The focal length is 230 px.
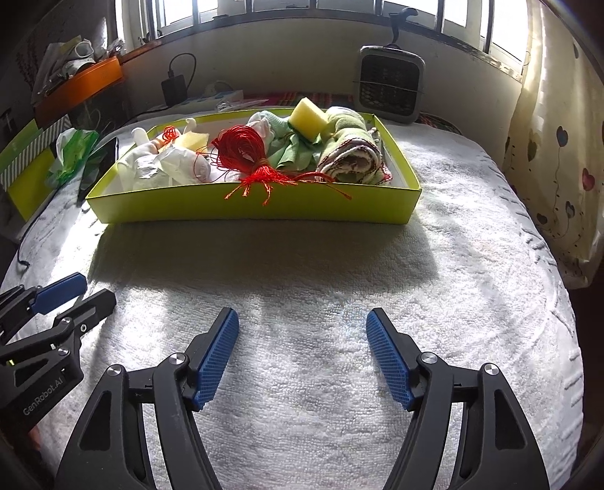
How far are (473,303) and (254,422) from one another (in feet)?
0.486

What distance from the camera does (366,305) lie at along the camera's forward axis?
12.5 centimetres

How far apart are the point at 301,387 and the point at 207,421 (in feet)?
0.169

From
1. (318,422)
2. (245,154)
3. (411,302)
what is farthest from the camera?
(245,154)

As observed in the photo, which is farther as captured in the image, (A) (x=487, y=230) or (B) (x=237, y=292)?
(A) (x=487, y=230)

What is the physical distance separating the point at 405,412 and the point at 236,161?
0.635 ft

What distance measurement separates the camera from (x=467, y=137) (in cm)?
41.6

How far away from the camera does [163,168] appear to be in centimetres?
14.5

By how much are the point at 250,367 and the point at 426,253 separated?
133 millimetres

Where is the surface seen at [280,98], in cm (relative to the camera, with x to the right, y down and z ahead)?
(-4.0, -31.7, 40.0)

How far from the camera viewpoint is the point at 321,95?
419 millimetres

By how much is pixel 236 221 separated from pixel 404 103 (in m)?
0.329

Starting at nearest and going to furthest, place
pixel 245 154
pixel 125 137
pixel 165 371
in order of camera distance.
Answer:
pixel 165 371 < pixel 245 154 < pixel 125 137

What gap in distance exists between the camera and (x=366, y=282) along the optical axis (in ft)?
0.440

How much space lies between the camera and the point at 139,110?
46.4 centimetres

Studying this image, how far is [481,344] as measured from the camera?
10.3cm

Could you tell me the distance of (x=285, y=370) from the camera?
0.341ft

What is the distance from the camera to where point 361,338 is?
0.375ft

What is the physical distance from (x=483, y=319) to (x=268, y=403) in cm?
13.9

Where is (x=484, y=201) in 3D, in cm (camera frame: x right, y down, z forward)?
(20.0, -5.6, 19.0)

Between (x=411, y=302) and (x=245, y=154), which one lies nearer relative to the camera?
(x=411, y=302)

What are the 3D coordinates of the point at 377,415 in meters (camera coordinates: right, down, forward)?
(0.037, 0.079, 0.088)

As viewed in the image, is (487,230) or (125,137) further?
(125,137)
